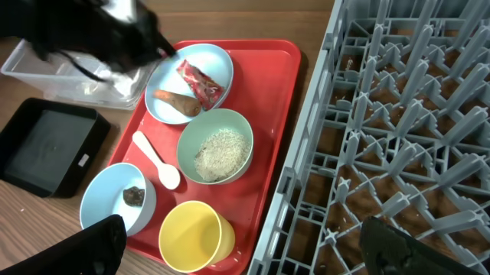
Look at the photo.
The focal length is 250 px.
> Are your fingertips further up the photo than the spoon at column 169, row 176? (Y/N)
N
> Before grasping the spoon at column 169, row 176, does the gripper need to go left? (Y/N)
Y
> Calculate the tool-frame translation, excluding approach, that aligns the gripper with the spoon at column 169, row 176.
12.0 centimetres left; 15.4 centimetres down
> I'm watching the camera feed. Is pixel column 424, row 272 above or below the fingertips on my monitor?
below
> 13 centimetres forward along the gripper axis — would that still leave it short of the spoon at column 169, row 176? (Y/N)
Y
